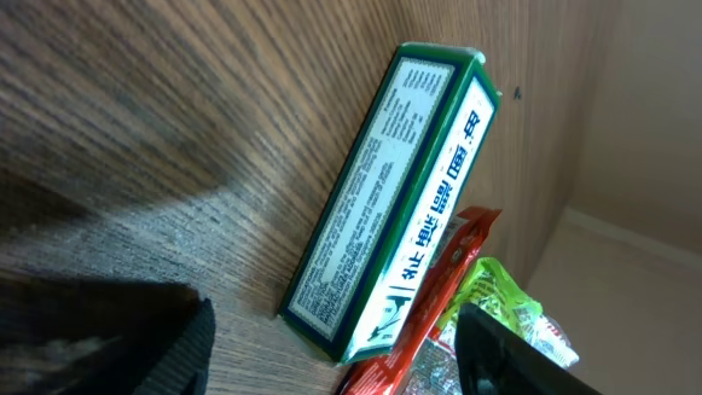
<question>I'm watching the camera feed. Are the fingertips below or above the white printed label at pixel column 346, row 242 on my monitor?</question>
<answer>below</answer>
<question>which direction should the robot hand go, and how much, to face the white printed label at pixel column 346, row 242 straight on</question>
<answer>right: 0.4 centimeters, up: 0.5 centimeters</answer>
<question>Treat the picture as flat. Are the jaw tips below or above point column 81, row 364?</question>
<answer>above</answer>
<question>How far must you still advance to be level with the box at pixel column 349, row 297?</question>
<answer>1.6 centimeters</answer>
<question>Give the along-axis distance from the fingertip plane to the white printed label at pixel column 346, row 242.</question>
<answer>2.5 centimeters</answer>
